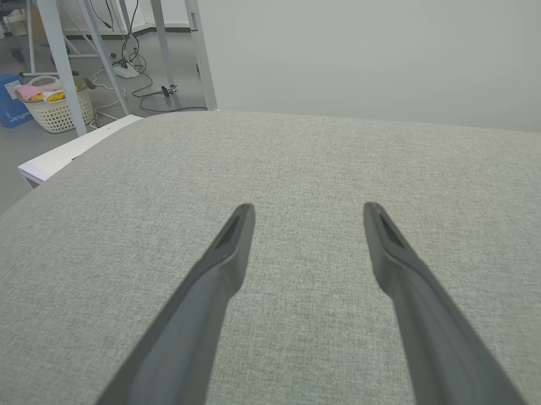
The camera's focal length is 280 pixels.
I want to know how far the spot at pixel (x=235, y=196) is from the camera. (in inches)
Maybe 9.9 in.
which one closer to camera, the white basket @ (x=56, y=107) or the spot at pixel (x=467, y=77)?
The spot at pixel (x=467, y=77) is nearer.
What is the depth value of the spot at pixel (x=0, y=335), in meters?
It's 0.180 m away.
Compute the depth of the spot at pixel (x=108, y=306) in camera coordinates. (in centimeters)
18.8 cm.
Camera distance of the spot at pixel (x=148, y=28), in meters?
Estimated at 2.513 m.
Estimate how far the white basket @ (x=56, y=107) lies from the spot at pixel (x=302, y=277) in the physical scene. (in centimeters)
They're about 134.7 cm apart.
